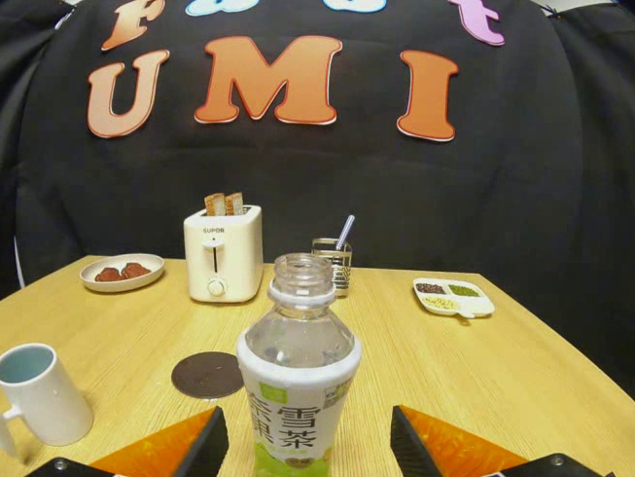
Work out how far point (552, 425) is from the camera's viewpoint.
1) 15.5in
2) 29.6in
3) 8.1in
3) 8.1in
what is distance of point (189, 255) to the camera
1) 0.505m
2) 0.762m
1) 0.505m
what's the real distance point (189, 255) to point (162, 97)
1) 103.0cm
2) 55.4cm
2) 55.4cm
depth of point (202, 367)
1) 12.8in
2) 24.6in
1) 12.8in
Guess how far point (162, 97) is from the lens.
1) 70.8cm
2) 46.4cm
1) 70.8cm
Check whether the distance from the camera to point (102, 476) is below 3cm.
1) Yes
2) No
2) No
